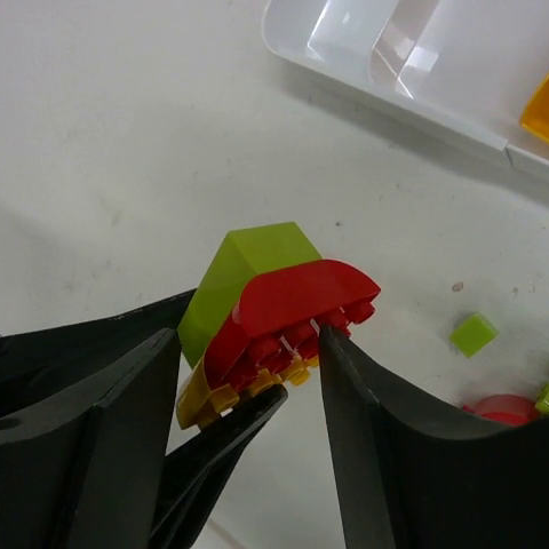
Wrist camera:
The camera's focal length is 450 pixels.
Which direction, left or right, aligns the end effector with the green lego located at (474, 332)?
Right
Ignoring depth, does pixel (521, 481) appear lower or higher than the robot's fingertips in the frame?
Lower
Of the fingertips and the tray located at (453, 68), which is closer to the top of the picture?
The tray located at (453, 68)
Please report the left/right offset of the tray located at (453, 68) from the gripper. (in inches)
3.7in to the right
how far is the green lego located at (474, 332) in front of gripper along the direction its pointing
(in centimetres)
2.8cm
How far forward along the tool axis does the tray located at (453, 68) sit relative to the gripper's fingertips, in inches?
5.1in
